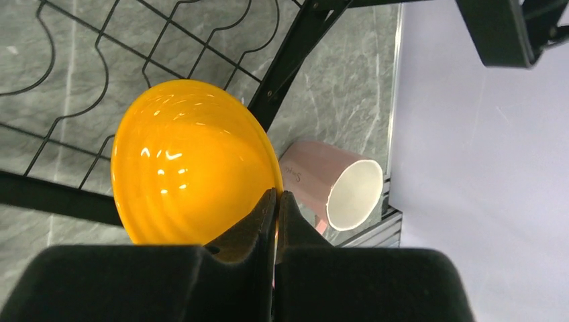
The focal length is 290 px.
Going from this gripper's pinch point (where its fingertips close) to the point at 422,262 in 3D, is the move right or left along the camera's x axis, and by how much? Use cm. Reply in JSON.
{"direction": "right", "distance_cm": 2.0}

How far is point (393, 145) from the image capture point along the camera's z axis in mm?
564

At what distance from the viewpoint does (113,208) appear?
23.4 centimetres

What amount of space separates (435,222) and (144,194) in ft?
1.690

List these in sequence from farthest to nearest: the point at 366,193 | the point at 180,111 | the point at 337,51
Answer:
the point at 337,51 → the point at 366,193 → the point at 180,111

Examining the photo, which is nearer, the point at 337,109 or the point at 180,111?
the point at 180,111

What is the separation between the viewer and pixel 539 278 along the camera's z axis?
0.421 metres

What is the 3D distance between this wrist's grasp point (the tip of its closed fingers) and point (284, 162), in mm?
214

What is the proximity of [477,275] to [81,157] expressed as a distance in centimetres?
60.1

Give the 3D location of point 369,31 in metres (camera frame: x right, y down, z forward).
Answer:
(0.110, -0.177, 0.399)

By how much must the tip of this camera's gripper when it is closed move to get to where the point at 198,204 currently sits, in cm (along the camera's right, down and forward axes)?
(-5.8, 1.3, 5.5)

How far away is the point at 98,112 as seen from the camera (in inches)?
9.88

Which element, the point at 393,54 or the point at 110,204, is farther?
the point at 393,54

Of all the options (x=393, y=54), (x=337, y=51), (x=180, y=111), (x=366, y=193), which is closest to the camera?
(x=180, y=111)

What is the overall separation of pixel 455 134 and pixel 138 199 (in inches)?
17.96

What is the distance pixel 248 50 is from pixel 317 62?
111mm

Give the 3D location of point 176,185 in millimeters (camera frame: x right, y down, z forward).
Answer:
(-79, 18, 204)

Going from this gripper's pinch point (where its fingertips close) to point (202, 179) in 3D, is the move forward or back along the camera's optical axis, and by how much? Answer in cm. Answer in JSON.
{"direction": "forward", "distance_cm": 5.4}

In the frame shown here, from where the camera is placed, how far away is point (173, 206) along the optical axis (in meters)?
0.203

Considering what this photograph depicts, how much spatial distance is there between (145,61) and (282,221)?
0.231 meters

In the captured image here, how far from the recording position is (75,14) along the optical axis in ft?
0.730

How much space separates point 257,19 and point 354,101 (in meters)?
0.195

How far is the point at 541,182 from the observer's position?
1.257 feet

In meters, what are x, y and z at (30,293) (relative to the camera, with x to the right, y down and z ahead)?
(-0.027, 0.014, 0.030)

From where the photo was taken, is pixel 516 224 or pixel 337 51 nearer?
pixel 337 51

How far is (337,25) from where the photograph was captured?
36.6cm

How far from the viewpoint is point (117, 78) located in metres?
0.251
